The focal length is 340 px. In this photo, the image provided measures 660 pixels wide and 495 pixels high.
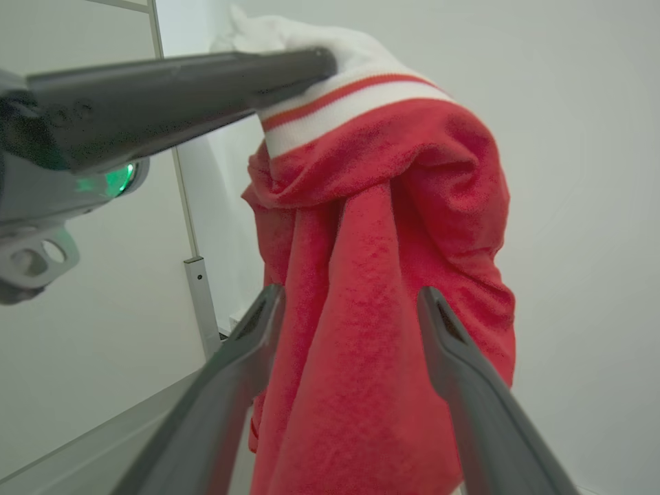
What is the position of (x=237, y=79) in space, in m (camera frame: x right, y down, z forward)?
(-0.026, -0.048, 0.100)

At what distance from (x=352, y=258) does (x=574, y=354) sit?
0.53 m

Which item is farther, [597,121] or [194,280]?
[194,280]

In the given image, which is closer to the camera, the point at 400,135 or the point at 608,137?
the point at 400,135

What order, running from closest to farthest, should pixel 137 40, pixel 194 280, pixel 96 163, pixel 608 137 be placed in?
pixel 96 163, pixel 608 137, pixel 137 40, pixel 194 280

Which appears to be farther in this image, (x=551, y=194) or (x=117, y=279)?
(x=117, y=279)

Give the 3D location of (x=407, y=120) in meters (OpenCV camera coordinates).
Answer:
(0.024, -0.039, 0.104)

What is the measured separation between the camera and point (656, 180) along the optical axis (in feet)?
1.18

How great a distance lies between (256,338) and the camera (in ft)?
0.28

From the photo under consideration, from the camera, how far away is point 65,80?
8.8 centimetres

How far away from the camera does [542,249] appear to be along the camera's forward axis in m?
0.46

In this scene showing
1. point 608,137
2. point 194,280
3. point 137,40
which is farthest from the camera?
point 194,280

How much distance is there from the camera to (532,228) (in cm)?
46.5

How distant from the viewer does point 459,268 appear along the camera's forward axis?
0.13 meters

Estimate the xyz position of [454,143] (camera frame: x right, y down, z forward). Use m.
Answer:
(0.040, -0.034, 0.108)

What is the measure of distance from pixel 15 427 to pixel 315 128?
80.8 cm

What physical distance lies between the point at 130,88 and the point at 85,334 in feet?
2.40

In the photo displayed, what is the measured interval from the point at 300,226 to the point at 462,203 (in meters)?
0.06

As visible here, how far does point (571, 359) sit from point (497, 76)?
43.0 centimetres

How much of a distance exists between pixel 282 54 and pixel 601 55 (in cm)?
45.6

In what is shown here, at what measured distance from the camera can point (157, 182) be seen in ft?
2.43

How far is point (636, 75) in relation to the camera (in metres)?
0.35

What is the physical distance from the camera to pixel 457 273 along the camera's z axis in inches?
5.11
